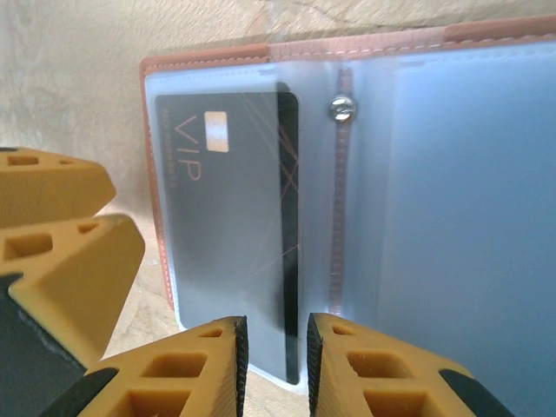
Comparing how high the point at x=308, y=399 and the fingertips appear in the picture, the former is lower.
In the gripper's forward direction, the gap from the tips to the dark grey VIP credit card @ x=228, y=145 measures 2.3 centimetres.
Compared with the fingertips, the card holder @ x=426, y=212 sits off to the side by 3.5 centimetres right.
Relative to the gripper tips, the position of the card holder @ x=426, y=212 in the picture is higher.
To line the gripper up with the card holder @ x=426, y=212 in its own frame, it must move 3.4 centimetres up.
